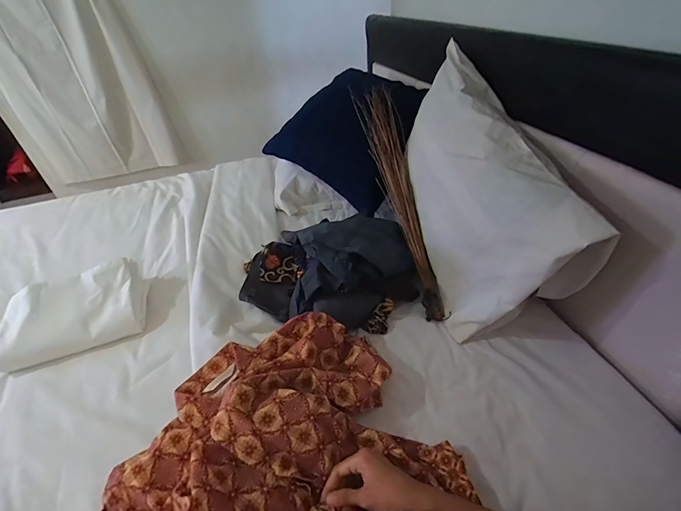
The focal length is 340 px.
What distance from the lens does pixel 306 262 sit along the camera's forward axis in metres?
0.781

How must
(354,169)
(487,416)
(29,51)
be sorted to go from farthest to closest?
(29,51)
(354,169)
(487,416)

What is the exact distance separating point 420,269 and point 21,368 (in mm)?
885

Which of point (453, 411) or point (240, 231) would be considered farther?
point (240, 231)

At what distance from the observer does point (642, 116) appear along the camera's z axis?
478 mm

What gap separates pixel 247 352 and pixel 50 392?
40.2cm

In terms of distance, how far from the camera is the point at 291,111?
215.1 cm

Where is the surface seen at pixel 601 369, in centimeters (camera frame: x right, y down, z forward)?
(47.5, 20.8, 62.1)

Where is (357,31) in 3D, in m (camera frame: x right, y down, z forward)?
(0.092, -1.207, 1.841)

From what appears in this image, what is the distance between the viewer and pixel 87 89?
1.849 meters

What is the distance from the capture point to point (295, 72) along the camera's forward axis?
2087mm

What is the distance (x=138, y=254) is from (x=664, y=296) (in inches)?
48.11

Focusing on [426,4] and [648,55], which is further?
[426,4]

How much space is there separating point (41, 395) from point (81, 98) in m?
1.839

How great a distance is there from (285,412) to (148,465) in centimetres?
21.2

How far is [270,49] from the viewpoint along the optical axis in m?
2.068

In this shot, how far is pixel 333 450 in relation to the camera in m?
0.516

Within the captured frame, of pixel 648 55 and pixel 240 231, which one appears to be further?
pixel 240 231

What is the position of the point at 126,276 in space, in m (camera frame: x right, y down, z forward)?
(-0.507, 0.050, 0.811)

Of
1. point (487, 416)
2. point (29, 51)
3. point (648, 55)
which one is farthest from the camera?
point (29, 51)

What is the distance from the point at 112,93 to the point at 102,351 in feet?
5.855

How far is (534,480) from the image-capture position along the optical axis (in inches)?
20.14

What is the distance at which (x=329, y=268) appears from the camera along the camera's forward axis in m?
0.704
